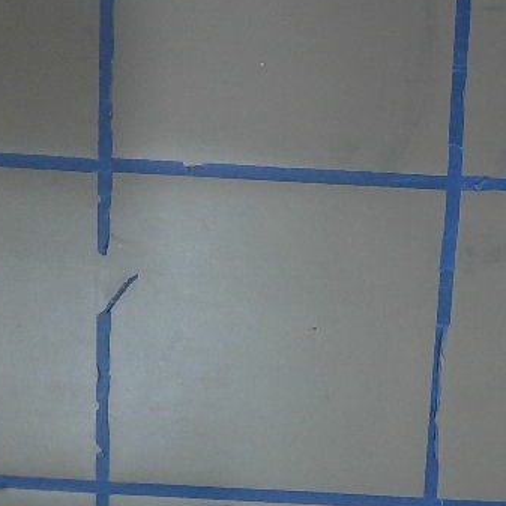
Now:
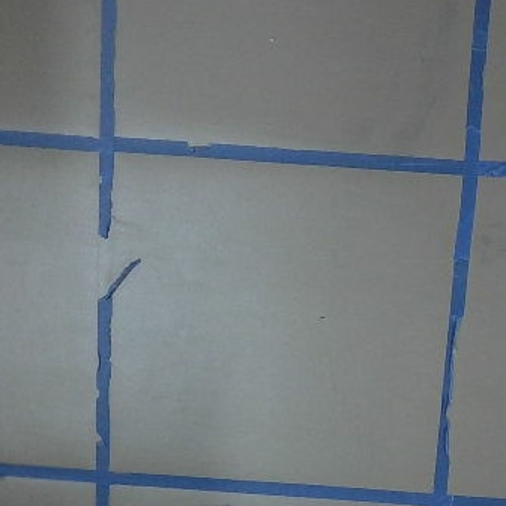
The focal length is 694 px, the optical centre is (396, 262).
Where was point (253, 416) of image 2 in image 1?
[248, 425]
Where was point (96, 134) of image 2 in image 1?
[95, 156]
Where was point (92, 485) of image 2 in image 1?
[92, 495]
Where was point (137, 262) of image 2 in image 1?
[135, 277]
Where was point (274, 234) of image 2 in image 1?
[266, 249]
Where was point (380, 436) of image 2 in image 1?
[371, 442]
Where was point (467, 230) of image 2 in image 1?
[452, 242]
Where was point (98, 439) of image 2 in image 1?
[98, 450]
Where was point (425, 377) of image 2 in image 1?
[414, 384]
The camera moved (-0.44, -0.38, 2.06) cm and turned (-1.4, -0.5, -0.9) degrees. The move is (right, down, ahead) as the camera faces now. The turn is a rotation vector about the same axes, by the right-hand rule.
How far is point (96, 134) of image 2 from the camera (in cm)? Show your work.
Match in image 1: (95, 156)
Lens distortion: small
With the camera's turn undone = (95, 156) rotated by (1.4, 0.5, 0.9) degrees = (103, 134)
Shift in x = 103 − 96 = 7 px, too small to triangulate
Estimated depth ≈ 46.6 cm
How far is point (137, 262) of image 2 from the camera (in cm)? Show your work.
Match in image 1: (135, 277)
Lens distortion: small
With the camera's turn undone = (135, 277) rotated by (1.4, 0.5, 0.9) degrees = (142, 256)
Shift in y = 256 − 262 = -6 px, too small to triangulate
Estimated depth ≈ 48.0 cm
